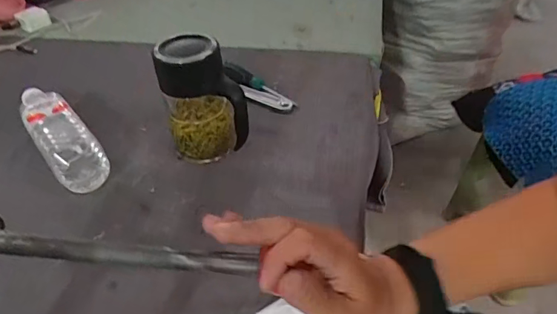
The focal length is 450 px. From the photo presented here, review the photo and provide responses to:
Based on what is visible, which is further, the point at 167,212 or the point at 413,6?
the point at 413,6

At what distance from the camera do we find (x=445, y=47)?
5.362 ft

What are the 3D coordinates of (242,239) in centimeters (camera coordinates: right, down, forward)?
(-2.2, 5.0, 27.6)

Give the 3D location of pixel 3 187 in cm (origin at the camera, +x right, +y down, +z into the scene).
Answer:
(-34.6, 3.8, 57.0)

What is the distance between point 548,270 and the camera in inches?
14.68

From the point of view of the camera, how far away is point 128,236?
0.521 metres

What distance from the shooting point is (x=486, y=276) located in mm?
389

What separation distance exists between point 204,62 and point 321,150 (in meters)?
0.216

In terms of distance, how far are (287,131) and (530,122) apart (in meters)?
0.689

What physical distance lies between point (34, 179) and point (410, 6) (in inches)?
53.99

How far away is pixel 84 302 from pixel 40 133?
27.6 cm

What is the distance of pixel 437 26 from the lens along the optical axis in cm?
160.7

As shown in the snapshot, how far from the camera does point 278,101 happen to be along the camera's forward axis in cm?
70.3

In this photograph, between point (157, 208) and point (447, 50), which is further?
point (447, 50)

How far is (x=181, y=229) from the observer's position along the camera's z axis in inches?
20.35

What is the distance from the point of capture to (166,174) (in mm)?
572

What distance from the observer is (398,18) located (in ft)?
5.261

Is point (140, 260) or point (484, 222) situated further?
point (484, 222)

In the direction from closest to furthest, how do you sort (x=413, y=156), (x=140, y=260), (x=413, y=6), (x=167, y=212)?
(x=140, y=260)
(x=167, y=212)
(x=413, y=6)
(x=413, y=156)

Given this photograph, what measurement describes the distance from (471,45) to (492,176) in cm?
49.1

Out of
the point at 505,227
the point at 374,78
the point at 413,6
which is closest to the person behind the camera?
the point at 505,227

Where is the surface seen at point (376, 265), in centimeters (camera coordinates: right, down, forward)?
(7.5, 8.3, 34.6)

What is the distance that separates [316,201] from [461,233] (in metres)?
0.192
